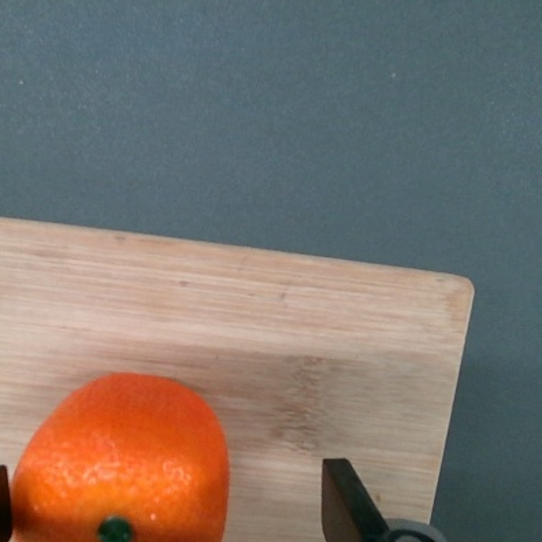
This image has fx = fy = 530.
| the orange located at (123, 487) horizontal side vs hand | left |
